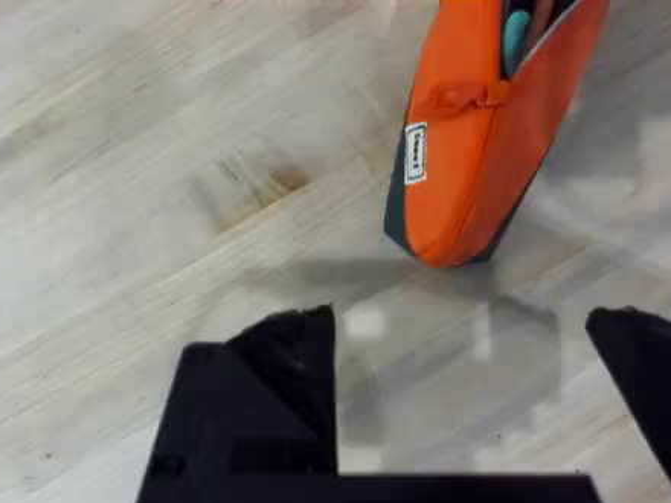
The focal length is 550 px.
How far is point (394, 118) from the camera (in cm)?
39.2
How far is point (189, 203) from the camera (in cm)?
39.0
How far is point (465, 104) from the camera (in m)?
0.301
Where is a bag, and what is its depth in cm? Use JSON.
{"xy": [487, 130], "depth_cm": 29.7}
